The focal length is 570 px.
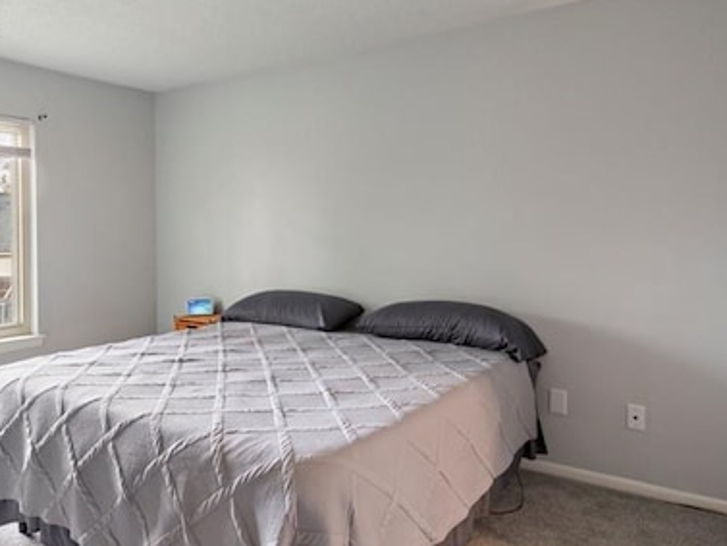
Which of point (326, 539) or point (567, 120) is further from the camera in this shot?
point (567, 120)

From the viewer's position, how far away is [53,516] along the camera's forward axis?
180cm

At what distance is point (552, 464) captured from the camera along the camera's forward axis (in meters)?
3.11

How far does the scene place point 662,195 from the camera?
9.13ft

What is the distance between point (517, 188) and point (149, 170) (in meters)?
2.82

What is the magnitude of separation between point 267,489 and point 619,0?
8.83ft

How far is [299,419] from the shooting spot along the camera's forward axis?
1767 millimetres

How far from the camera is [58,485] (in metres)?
1.79

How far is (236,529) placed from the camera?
4.77ft

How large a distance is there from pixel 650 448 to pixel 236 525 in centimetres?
217

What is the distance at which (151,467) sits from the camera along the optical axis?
1.59 metres

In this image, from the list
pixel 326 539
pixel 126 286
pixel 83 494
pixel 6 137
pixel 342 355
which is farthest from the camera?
pixel 126 286

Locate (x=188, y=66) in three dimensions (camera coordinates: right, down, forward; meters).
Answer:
(-1.19, -1.40, 3.61)

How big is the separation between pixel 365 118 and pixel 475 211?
35.3 inches

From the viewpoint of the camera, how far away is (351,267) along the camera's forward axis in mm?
3593

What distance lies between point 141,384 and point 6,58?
2.59 meters

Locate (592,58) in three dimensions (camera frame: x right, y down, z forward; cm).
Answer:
(109, -105, 287)

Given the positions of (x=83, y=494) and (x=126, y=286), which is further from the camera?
(x=126, y=286)

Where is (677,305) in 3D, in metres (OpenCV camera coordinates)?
(1.38, 0.13, 2.80)

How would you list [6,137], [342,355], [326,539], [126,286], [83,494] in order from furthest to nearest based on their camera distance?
[126,286] → [6,137] → [342,355] → [83,494] → [326,539]

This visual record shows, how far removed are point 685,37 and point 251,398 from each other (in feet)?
8.02

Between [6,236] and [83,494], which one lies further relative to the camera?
[6,236]

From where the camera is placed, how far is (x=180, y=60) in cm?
347
